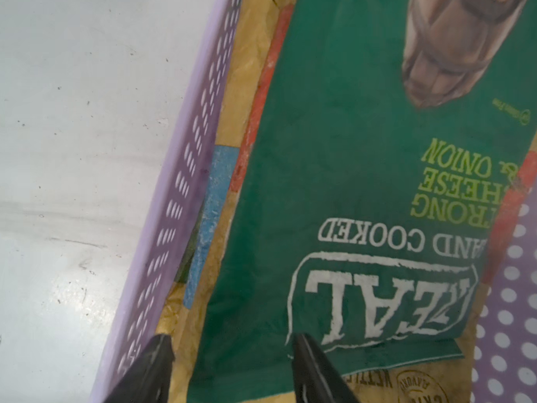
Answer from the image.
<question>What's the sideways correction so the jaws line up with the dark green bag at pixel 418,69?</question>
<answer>Right 78 mm.</answer>
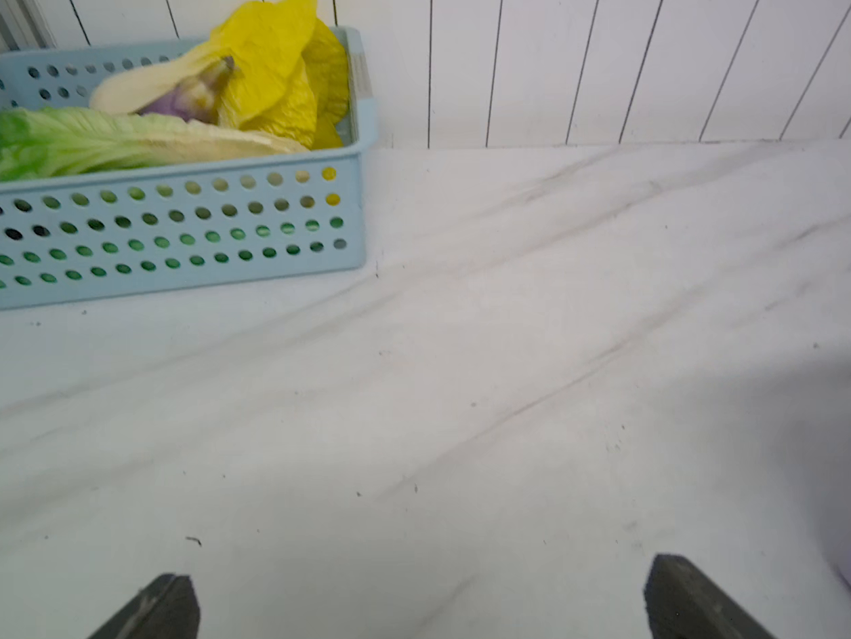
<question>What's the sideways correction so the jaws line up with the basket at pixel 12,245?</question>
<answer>Left 210 mm.</answer>
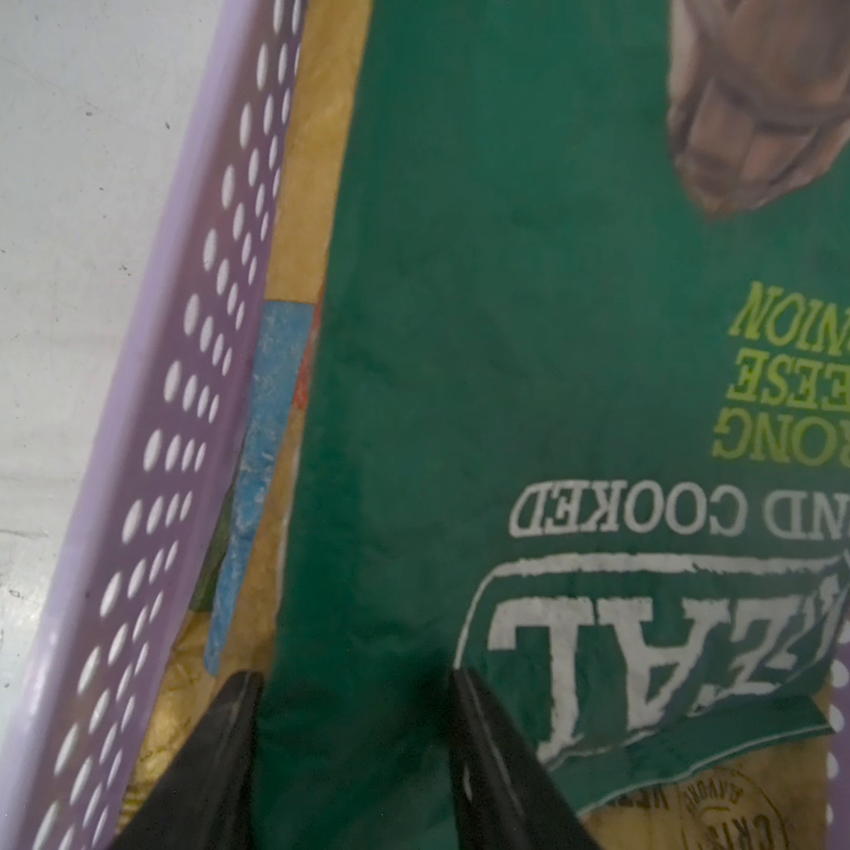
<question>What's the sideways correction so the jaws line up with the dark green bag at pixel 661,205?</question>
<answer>Right 62 mm.</answer>
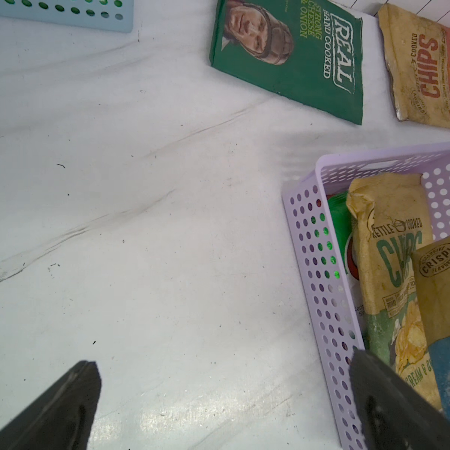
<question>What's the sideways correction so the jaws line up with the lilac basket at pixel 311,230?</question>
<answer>Right 122 mm.</answer>
